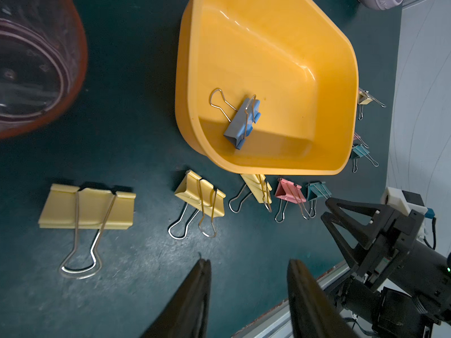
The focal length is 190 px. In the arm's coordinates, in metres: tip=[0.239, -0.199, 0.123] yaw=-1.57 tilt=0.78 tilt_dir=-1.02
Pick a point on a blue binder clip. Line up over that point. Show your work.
Blue binder clip: at (240, 127)
Going straight down, the gripper lands at: (173, 210)
Offset right in the picture ≈ 0.066 m
Offset up in the picture ≈ 0.076 m
Picture right, in the arm's axes = (cos(yaw), sin(yaw)) = (cos(-1.57), sin(-1.57)) = (0.001, -1.000)
Picture up, in the arm's axes = (-sin(yaw), cos(yaw)) = (1.000, 0.001)
Move = offset right * picture right + offset up * picture up = 0.066 * (0.001, -1.000) + 0.076 * (1.000, 0.001) = (0.076, -0.066) m
New position = tip + move = (0.239, -0.199) + (0.076, -0.066) = (0.315, -0.265) m
Distance to move = sqrt(0.076^2 + (-0.066)^2) = 0.101 m
Lined up already (within 0.02 m)? 0.101 >= 0.02, so no
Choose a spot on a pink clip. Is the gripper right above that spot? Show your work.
Pink clip: at (287, 191)
Going straight down, the gripper lands at: (173, 210)
Offset right in the picture ≈ 0.154 m
Offset up in the picture ≈ -0.004 m
Picture right, in the arm's axes = (cos(yaw), sin(yaw)) = (cos(-1.57), sin(-1.57)) = (0.001, -1.000)
Picture up, in the arm's axes = (-sin(yaw), cos(yaw)) = (1.000, 0.001)
Move = offset right * picture right + offset up * picture up = 0.154 * (0.001, -1.000) + (-0.004) * (1.000, 0.001) = (-0.004, -0.154) m
New position = tip + move = (0.239, -0.199) + (-0.004, -0.154) = (0.235, -0.353) m
Distance to move = sqrt((-0.004)^2 + (-0.154)^2) = 0.154 m
Lined up (within 0.02 m)? 0.154 >= 0.02, so no
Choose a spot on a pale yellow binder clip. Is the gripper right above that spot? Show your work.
Pale yellow binder clip: at (195, 190)
Going straight down, the gripper lands at: (173, 210)
Offset right in the picture ≈ 0.016 m
Offset up in the picture ≈ 0.018 m
Picture right, in the arm's axes = (cos(yaw), sin(yaw)) = (cos(-1.57), sin(-1.57)) = (0.001, -1.000)
Picture up, in the arm's axes = (-sin(yaw), cos(yaw)) = (1.000, 0.001)
Move = offset right * picture right + offset up * picture up = 0.016 * (0.001, -1.000) + 0.018 * (1.000, 0.001) = (0.018, -0.016) m
New position = tip + move = (0.239, -0.199) + (0.018, -0.016) = (0.257, -0.215) m
Distance to move = sqrt(0.018^2 + (-0.016)^2) = 0.024 m
Lined up (within 0.02 m)? 0.024 >= 0.02, so no
